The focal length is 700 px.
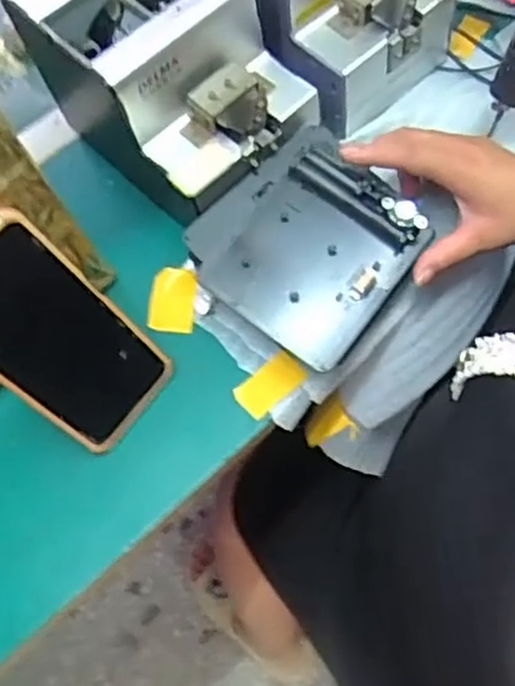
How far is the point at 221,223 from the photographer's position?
489mm

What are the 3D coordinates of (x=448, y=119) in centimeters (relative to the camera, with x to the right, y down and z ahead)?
(15.4, -18.2, 54.7)

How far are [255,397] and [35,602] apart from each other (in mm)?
187

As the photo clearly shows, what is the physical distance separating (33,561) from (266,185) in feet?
0.970

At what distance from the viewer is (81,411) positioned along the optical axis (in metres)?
0.530

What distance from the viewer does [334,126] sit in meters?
0.545

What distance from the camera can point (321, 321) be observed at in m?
0.472

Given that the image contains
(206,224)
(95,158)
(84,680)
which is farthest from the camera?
(84,680)

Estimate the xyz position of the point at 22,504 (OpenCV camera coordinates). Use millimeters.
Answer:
(-156, 107, 493)

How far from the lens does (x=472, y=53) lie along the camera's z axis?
566 millimetres

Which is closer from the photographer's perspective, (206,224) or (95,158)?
(206,224)

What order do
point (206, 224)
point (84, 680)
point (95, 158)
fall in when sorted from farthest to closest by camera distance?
1. point (84, 680)
2. point (95, 158)
3. point (206, 224)

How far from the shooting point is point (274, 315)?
18.48 inches

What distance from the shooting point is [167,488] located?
1.565ft

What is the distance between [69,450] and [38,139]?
0.278m

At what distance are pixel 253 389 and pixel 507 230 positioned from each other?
8.19 inches

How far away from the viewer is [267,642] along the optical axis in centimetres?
97.5

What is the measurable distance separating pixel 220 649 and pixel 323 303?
0.824m

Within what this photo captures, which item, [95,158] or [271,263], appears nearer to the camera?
[271,263]

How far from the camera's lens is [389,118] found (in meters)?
0.554

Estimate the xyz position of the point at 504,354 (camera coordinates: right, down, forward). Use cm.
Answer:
(11.9, 0.5, 33.3)

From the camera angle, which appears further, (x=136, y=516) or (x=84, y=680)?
(x=84, y=680)

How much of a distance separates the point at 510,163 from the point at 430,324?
129mm
